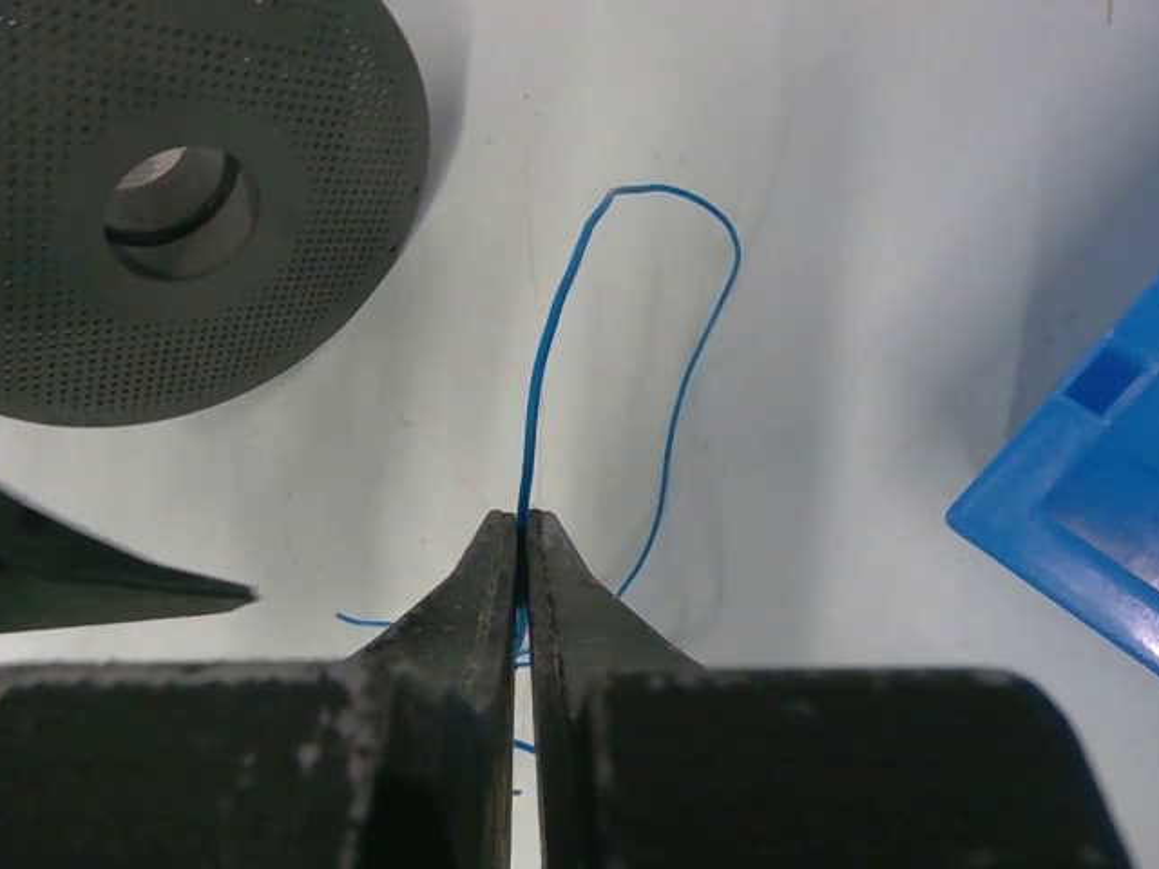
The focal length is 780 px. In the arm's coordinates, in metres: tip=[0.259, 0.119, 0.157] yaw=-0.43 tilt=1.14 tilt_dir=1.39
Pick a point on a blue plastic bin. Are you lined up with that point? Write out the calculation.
Blue plastic bin: pixel (1125, 506)
Spot straight below the gripper: (717, 554)
Offset right in the image ≈ 0.118 m
Offset up in the image ≈ 0.011 m
Image right, in the arm's axes = (cos(yaw), sin(yaw)) = (cos(-0.43), sin(-0.43)) = (0.909, -0.417)
Image up, in the arm's axes = (-sin(yaw), cos(yaw)) = (0.417, 0.909)
Move = offset right × image right + offset up × image up = 0.118 × (0.909, -0.417) + 0.011 × (0.417, 0.909) = (0.112, -0.039) m
Target = tip + move = (0.259, 0.119) + (0.112, -0.039) = (0.371, 0.080) m
Distance to move = √(0.112² + (-0.039)²) = 0.119 m
Lined up (within 0.02 m)? 0.119 ≥ 0.02, so no
